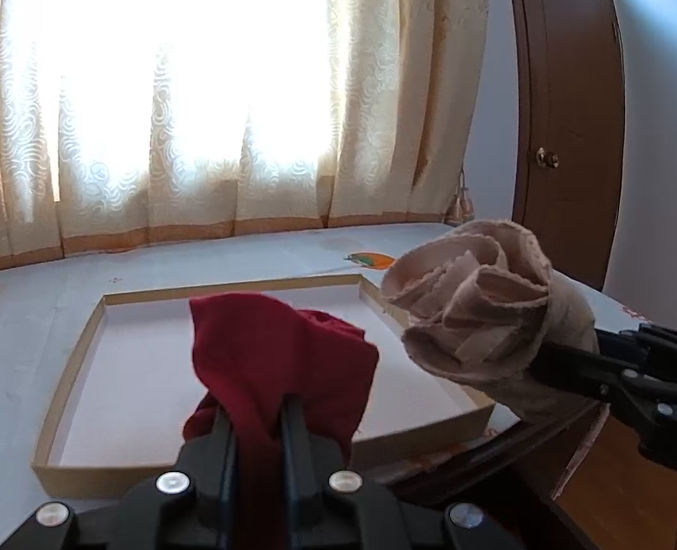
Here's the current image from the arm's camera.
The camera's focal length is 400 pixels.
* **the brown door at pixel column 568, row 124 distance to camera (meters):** 1.05
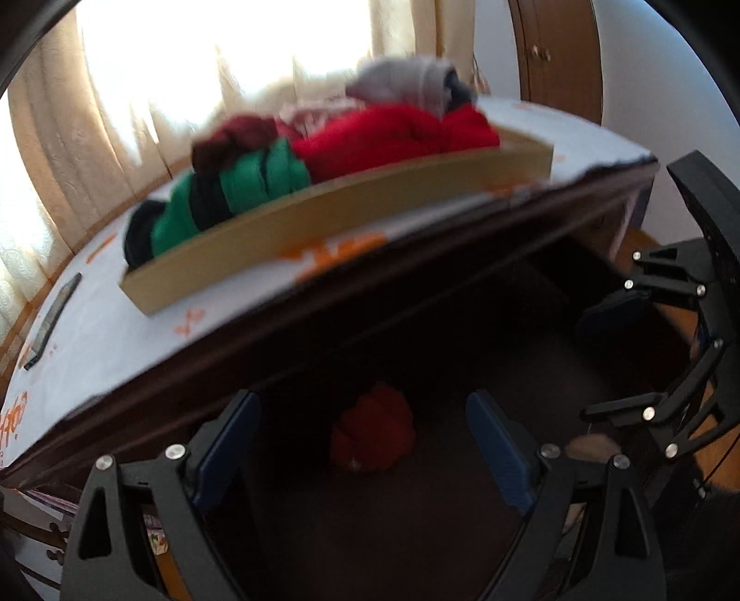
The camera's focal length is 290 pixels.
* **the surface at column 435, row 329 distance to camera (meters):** 0.27
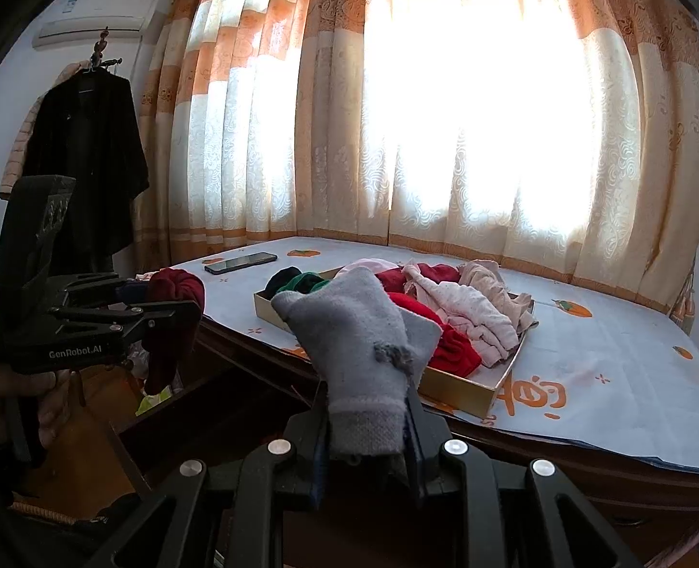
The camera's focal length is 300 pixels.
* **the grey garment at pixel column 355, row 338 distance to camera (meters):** 0.09
